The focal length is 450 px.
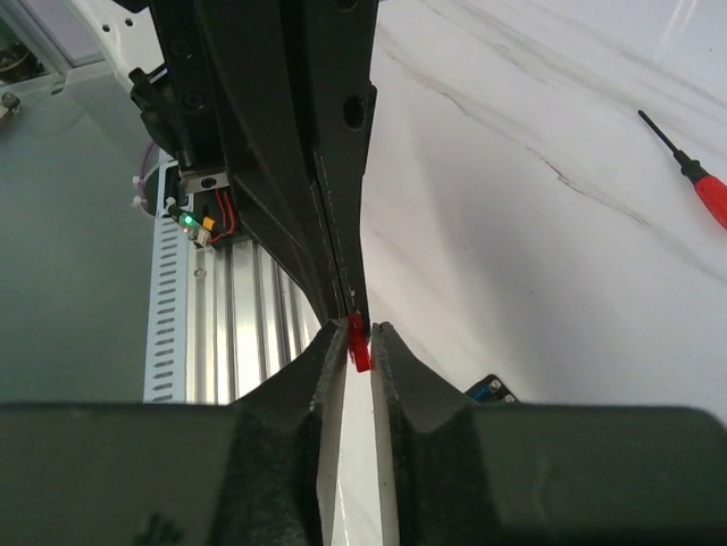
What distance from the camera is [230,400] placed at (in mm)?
388

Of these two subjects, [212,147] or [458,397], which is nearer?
[458,397]

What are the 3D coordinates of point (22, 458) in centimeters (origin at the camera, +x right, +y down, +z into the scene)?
(-2.4, 1.3, 3.1)

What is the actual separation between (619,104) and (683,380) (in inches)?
11.90

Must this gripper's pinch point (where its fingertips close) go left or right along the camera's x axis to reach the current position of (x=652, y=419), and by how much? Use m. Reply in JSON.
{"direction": "right", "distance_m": 0.027}

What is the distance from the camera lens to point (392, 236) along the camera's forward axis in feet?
1.456

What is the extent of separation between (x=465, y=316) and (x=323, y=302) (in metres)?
0.259

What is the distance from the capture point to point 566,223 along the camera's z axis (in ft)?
1.376

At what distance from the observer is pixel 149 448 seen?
0.103 ft

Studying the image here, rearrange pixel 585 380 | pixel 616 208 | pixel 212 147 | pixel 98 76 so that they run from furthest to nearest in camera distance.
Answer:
pixel 98 76 → pixel 616 208 → pixel 585 380 → pixel 212 147

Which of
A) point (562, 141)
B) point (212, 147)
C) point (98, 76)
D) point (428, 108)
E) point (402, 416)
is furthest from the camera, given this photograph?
point (98, 76)

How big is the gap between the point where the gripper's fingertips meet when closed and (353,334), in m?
0.006

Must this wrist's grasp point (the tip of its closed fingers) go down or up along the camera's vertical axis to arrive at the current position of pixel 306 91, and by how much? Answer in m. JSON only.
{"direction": "up", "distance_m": 0.075}

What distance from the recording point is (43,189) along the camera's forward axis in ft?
1.847

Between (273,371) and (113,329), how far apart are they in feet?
0.596

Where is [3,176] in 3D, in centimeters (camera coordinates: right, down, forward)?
(-48.3, -13.2, 58.7)

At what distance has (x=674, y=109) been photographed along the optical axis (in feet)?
1.519

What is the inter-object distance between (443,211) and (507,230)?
2.55 inches

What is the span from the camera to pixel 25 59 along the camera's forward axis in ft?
2.200

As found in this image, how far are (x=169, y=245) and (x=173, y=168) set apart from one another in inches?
4.24

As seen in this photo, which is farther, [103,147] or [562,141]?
[103,147]

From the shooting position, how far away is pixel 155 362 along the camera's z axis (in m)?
0.418

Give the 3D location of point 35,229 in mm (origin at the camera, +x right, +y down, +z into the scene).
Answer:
(-398, -56, 530)

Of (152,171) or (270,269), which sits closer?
(270,269)

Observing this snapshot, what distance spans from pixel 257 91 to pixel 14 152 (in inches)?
26.34

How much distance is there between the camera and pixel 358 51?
5.31 inches

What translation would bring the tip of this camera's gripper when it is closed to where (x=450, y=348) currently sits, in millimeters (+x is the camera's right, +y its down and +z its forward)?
(77, 44, 231)
